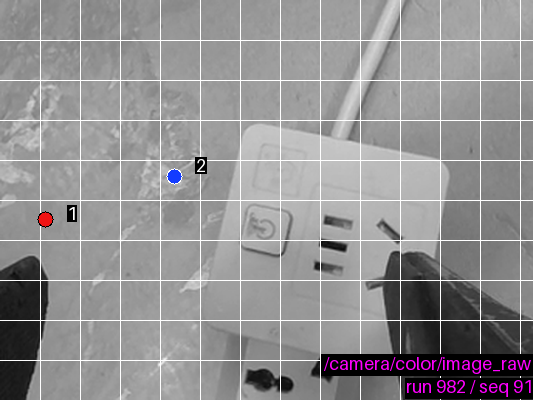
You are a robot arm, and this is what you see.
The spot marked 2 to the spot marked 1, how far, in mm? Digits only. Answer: 58
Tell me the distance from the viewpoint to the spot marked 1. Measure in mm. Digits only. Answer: 284
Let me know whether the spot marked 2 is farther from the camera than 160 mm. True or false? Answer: true
